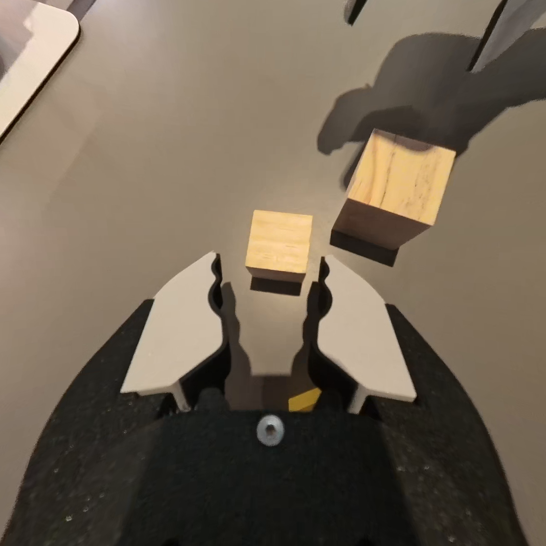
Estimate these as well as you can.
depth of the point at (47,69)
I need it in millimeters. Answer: 230 mm
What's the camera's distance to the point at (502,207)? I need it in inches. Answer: 7.1 in
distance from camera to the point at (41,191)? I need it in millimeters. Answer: 207 mm
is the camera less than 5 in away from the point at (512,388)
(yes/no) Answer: no
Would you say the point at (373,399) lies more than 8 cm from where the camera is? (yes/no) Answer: no
